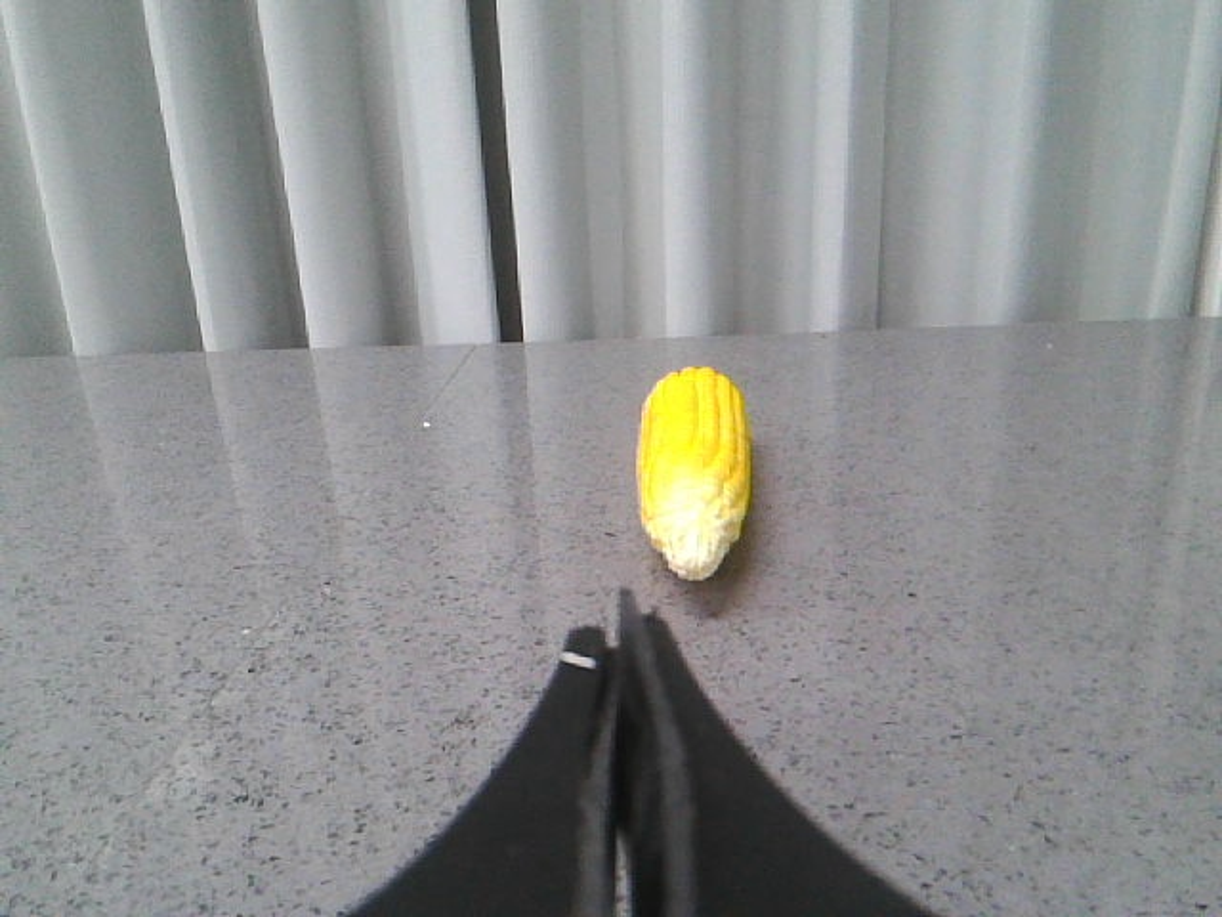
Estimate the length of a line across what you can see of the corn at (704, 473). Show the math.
Real size ≈ 4.7 cm
Edges: (636, 473), (751, 473)
Size in the image = 751 - 636 = 115 px
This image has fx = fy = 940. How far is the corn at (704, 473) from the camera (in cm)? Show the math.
Depth = focal length × real size / size in the image = 940 × 4.7 / 115 = 38.4 cm
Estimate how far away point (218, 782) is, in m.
0.266
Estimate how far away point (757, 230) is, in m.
0.720
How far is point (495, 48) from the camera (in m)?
0.701
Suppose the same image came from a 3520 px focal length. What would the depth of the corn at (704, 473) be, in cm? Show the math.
Depth = focal length × real size / size in the image = 3520 × 4.7 / 115 = 143.9 cm
